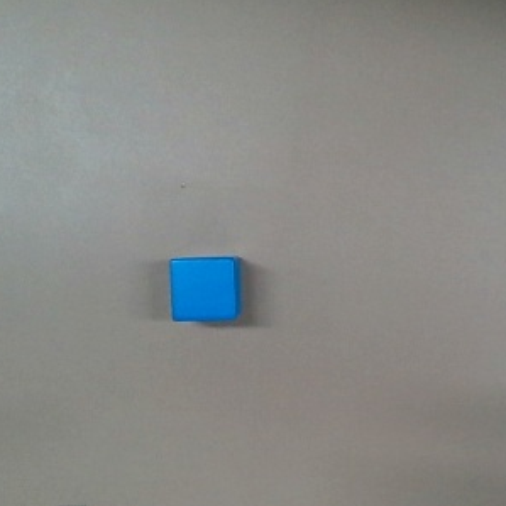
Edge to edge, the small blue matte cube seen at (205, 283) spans 5.2 cm.
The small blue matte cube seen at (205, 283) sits 50.8 cm from the camera.
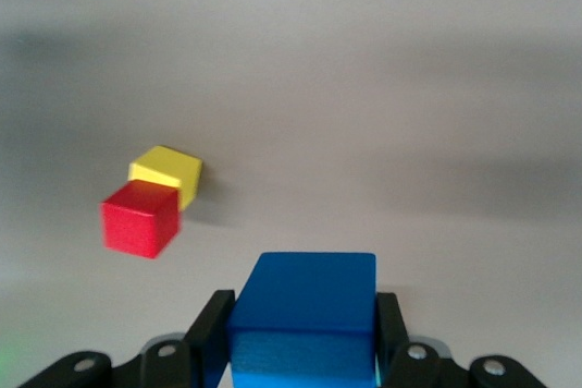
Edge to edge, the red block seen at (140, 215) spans 7.1 cm.
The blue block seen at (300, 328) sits 13.2 cm from the camera.
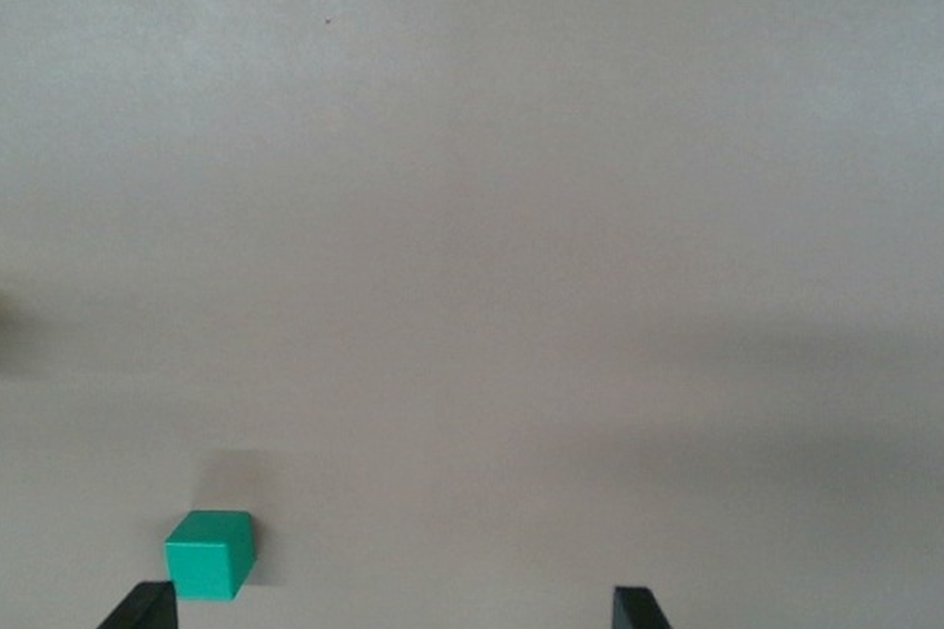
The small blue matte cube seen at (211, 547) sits 54.5 cm from the camera.
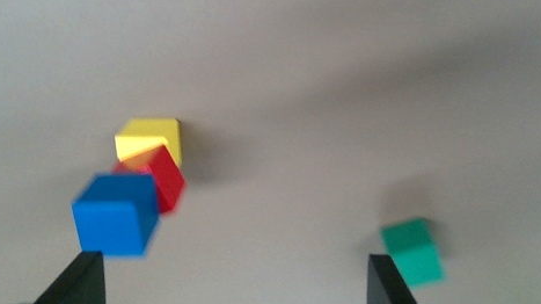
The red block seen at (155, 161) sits 39.3 cm from the camera.
